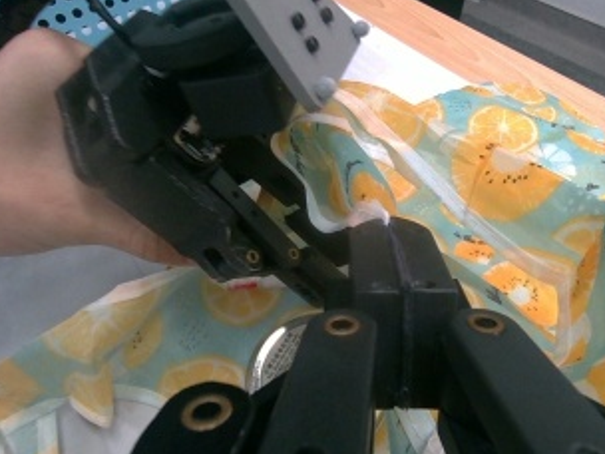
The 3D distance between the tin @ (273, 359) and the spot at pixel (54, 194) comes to 5 inches.
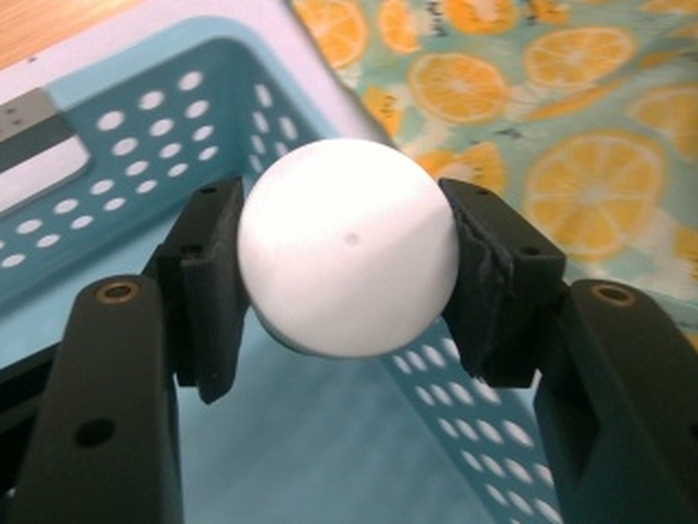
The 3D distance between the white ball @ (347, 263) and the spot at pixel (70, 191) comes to 5 inches.
